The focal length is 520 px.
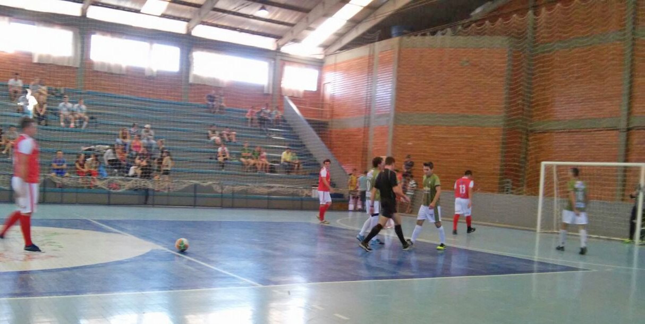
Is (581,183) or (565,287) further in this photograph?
(581,183)

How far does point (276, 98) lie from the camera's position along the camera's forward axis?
32094 mm

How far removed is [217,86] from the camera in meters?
30.1

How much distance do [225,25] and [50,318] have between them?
86.4 feet

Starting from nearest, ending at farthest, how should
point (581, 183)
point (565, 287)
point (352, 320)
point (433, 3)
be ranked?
point (352, 320) < point (565, 287) < point (581, 183) < point (433, 3)

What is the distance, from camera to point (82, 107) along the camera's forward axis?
902 inches

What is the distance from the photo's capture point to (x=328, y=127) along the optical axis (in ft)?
100

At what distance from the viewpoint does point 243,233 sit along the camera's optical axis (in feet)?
40.3

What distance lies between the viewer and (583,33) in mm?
21641

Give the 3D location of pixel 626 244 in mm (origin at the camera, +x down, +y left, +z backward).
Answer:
(2462, -9079, -15672)

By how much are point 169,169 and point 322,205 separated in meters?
8.13

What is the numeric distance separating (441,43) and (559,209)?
31.4 feet

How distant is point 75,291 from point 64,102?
63.2 ft

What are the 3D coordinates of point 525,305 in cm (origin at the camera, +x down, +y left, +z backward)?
(175, -248, -640)

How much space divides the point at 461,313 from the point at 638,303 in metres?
2.80

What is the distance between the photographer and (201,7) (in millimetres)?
27016

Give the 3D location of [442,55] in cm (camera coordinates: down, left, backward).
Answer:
(-497, -560, -2439)

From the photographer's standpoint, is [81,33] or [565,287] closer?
[565,287]

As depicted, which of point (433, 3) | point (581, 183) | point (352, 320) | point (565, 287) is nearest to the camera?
point (352, 320)

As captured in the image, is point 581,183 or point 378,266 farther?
point 581,183

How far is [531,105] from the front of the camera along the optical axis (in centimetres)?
2336

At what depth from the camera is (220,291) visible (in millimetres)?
6184

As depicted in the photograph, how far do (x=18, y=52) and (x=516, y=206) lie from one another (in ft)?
78.6
